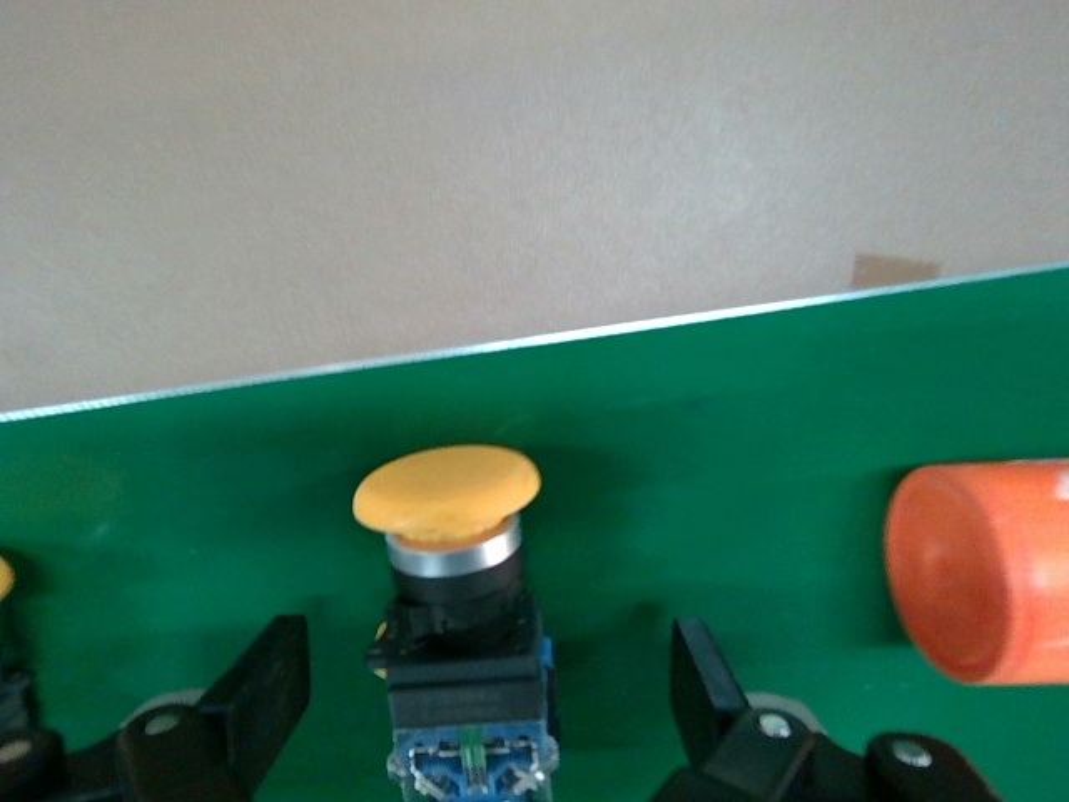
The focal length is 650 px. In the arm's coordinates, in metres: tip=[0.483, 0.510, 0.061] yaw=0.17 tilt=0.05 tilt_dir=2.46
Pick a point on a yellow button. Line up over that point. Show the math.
Yellow button: at (446, 585)
Where the gripper would land: (496, 639)
Gap right in the picture ~ -0.008 m
Gap up in the picture ~ 0.023 m
Picture right, in the arm's axes = (cos(yaw), sin(yaw)) = (cos(0.17), sin(0.17)) = (0.986, 0.169)
Picture up, in the arm's axes = (-sin(yaw), cos(yaw)) = (-0.169, 0.986)
Move = gap right * picture right + gap up * picture up = -0.008 * (0.986, 0.169) + 0.023 * (-0.169, 0.986) = (-0.012, 0.021) m
New position = tip + move = (0.483, 0.510) + (-0.012, 0.021) = (0.471, 0.531) m
Distance to move = sqrt((-0.012)**2 + 0.021**2) = 0.024 m
Lined up to begin with (within 0.02 m)? 0.024 >= 0.02, so no
